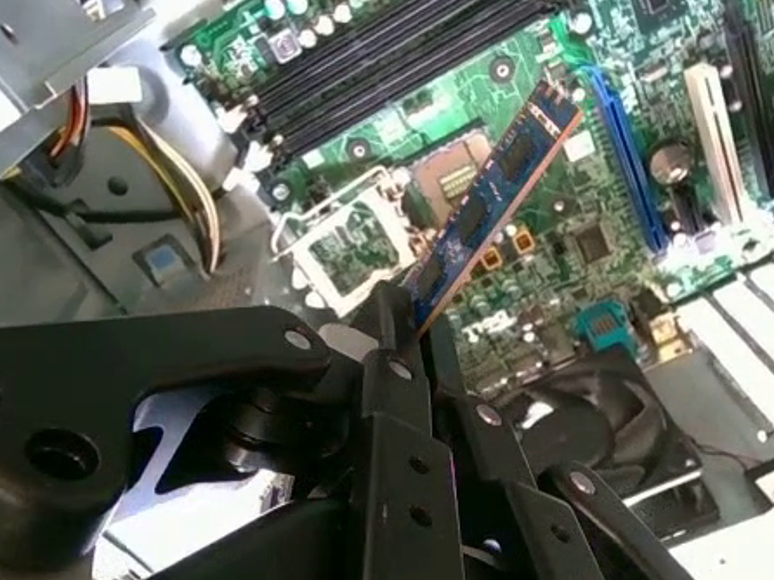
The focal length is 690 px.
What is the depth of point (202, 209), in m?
0.334
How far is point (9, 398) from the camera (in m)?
0.072
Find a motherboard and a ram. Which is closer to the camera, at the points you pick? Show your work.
Motherboard: at (637, 125), depth ≈ 33.0 cm
Ram: at (498, 200), depth ≈ 14.1 cm
Compare the depths: 14.1 < 33.0
Closer: ram
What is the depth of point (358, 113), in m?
0.313
